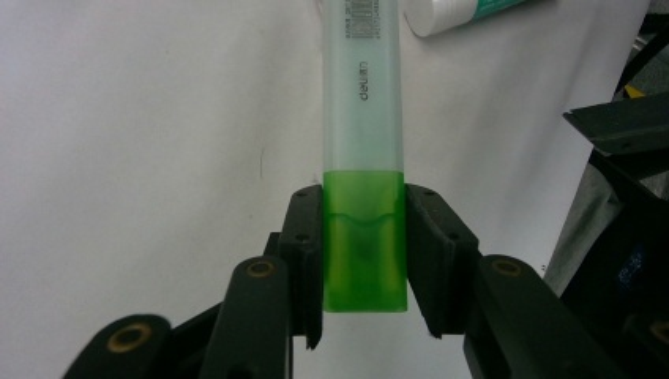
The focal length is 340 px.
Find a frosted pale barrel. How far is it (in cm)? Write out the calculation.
Location: (363, 119)
Edges: (323, 156), (402, 155)
Size in the image = sqrt((402 - 323)^2 + (156 - 155)^2) = 79 px
True size ≈ 2.1 cm
Depth = focal length * true size / size in the image = 340 * 2.1 / 79 = 9.0 cm
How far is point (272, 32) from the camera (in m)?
0.175
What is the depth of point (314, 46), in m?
0.178
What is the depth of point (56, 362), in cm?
14.1
